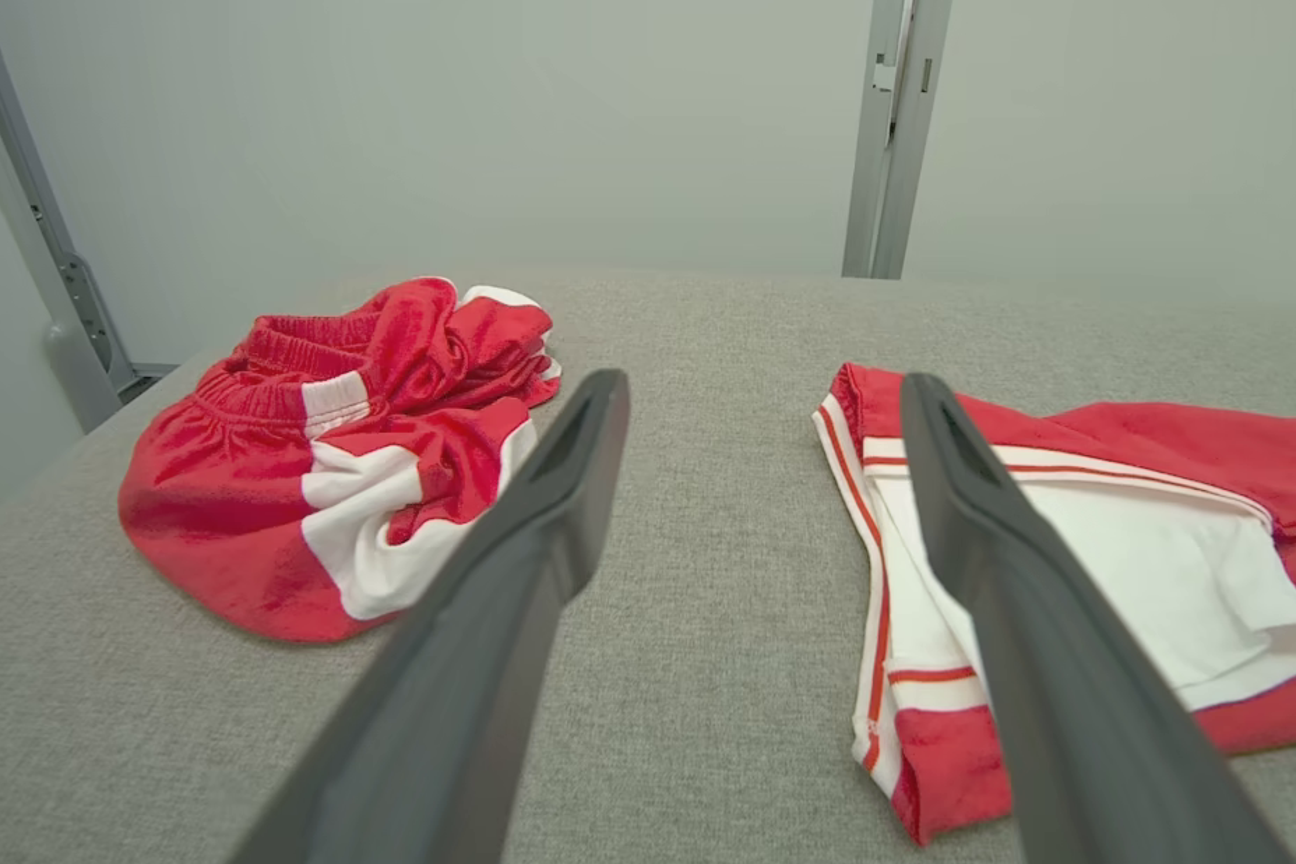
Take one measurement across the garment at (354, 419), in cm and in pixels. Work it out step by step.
Actual size: about 17.7 cm
Opposite edges: (208, 608), (456, 290)
Size in the image = sqrt((456 - 208)^2 + (608 - 290)^2) = 403 px
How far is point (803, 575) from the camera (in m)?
0.265
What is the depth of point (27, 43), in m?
0.712
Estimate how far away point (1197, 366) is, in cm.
41.6
